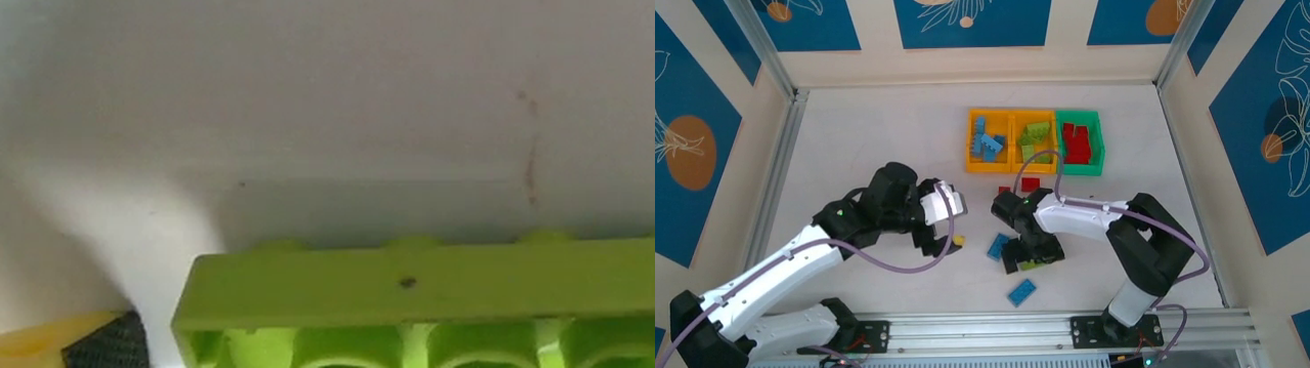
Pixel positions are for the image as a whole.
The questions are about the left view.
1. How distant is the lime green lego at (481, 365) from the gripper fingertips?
0.011 meters
